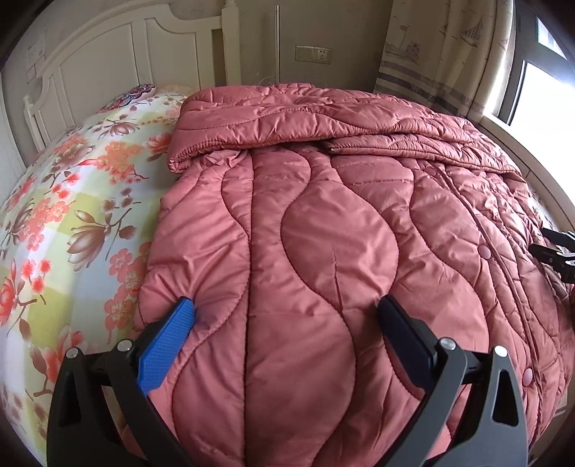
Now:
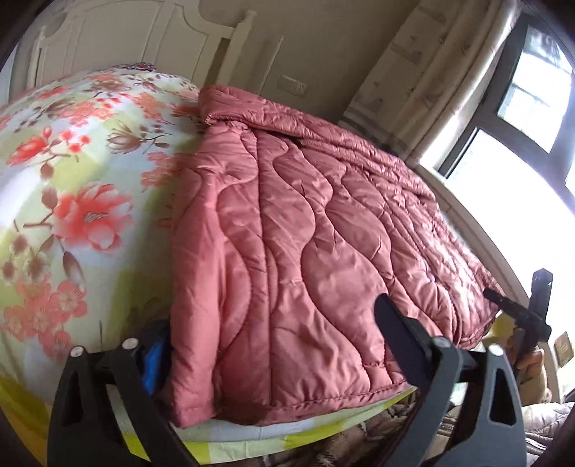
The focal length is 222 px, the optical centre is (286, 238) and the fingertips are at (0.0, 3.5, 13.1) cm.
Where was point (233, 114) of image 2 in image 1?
[207, 144]
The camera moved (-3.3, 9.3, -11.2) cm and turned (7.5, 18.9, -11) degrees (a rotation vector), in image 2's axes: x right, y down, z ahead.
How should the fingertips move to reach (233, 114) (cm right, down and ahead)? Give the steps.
Same point in image 1: (207, 144)
Lens distortion: noticeable, but triangulation still works here
Corrected for the turn = (207, 144) rotated by (-7.5, -18.9, 11) degrees = (139, 141)
Parallax in x = 139 - 233 = -94 px
Pixels from centre = 139 - 286 = -147 px
Depth = (focal length · move right - pixels from centre · move ahead) / parallax = (222 · (-3.3) - (-147) · (-11.2)) / (-94) = (-732.6 - 1646.4) / (-94) = -2379 / (-94) = 25.3 cm
Right of the camera ≈ -6.9 cm
Down from the camera ≈ -16.3 cm
Offset = (right, down, depth) - fingertips = (-6.9, -16.3, 25.3) - (0.0, 3.5, 13.1) = (-6.9, -19.8, 12.2) cm
Between the fingers? no
